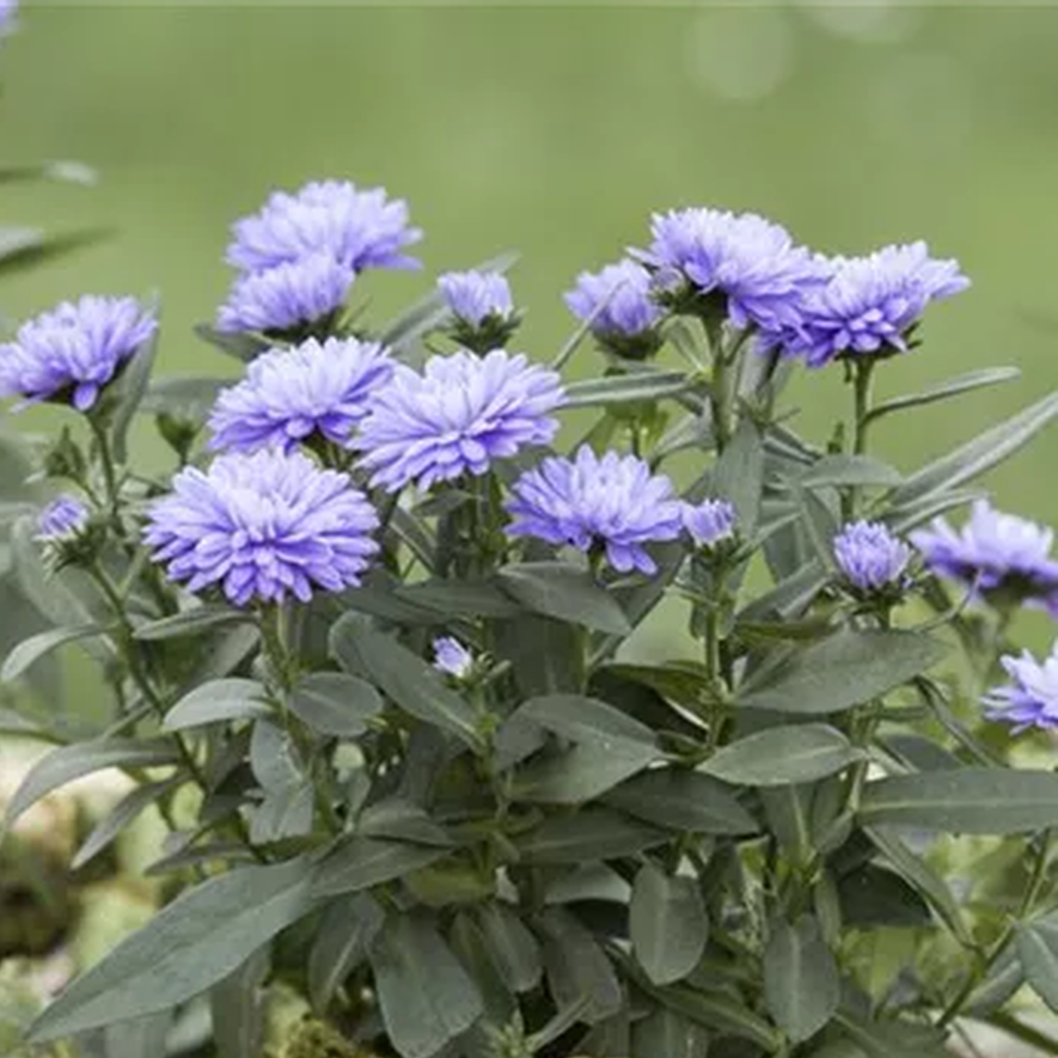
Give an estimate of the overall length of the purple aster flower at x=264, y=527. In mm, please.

38

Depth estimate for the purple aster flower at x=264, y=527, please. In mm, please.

792

